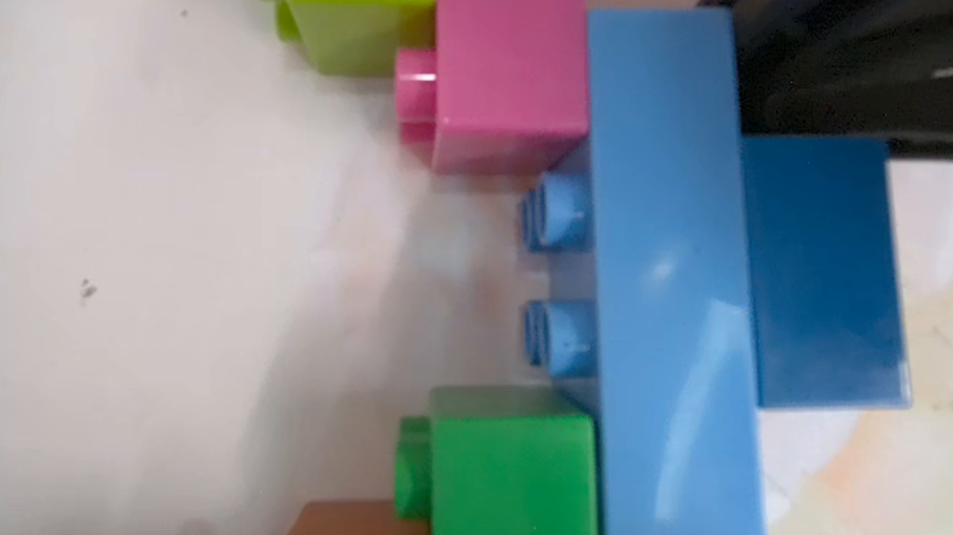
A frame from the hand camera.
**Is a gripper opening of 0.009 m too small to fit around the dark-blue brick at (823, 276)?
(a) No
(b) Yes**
(b)

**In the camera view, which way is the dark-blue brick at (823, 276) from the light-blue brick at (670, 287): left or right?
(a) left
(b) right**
(b)

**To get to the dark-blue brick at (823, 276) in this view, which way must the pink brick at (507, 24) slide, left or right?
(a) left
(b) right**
(b)

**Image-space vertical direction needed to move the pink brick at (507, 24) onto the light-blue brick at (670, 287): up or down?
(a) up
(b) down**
(b)

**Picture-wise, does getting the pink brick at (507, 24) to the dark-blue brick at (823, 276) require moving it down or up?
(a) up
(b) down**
(b)

